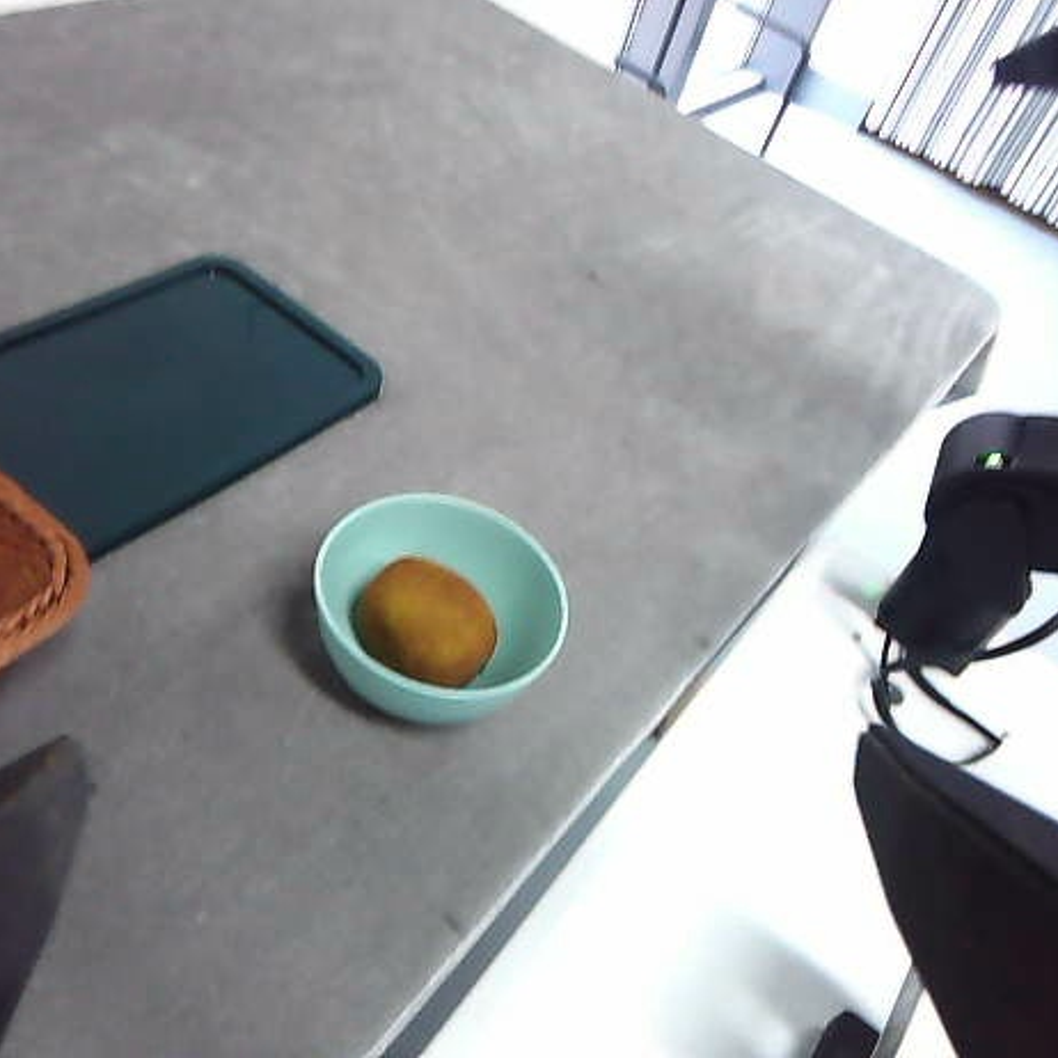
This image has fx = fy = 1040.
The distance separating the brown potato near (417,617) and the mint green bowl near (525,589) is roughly 7cm.
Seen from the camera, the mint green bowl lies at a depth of 52cm.
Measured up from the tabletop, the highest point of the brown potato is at 5cm.
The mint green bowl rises 5cm from the tabletop.
